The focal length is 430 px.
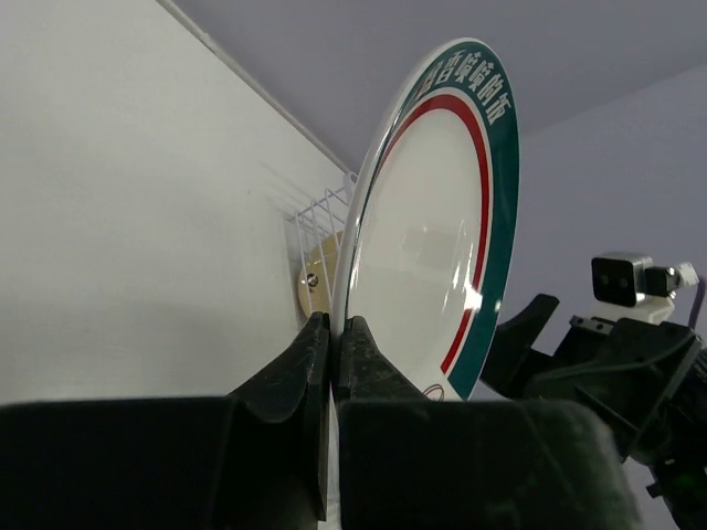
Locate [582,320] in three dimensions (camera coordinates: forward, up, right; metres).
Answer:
(0.370, -0.043, 0.195)

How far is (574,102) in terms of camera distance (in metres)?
0.854

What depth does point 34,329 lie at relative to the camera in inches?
10.34

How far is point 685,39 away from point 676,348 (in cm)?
73.8

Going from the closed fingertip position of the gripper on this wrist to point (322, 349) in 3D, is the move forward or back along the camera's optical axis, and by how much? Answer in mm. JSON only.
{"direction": "back", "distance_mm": 43}

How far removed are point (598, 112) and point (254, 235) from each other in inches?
30.06

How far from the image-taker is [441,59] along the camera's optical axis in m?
0.161

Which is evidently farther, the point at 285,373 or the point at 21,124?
the point at 21,124

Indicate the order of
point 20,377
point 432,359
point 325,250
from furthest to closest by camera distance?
point 325,250
point 20,377
point 432,359

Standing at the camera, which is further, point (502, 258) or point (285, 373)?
point (502, 258)

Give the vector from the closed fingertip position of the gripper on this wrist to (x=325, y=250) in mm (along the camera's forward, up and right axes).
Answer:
(427, 45, -36)

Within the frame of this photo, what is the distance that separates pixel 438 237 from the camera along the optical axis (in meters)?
0.209

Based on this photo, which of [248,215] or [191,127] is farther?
[248,215]

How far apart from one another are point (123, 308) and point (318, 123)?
1.848 feet

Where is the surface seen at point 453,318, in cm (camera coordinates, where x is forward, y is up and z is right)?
(23.5, -2.6, 5.3)

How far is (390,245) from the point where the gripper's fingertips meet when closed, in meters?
0.046

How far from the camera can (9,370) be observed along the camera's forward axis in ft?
0.801

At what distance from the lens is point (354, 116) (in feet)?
2.588

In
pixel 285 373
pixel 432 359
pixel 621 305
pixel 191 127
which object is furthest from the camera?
pixel 191 127

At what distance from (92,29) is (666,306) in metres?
0.540

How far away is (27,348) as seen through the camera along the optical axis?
10.07 inches

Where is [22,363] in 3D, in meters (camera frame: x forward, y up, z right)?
(0.251, -0.054, -0.196)

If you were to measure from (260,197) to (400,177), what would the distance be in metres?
0.410

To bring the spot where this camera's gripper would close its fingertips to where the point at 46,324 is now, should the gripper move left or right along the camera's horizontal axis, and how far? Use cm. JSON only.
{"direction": "left", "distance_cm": 19.0}

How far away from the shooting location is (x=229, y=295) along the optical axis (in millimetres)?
439

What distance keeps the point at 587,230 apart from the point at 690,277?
20.89 inches

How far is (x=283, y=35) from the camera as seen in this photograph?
60.5 centimetres
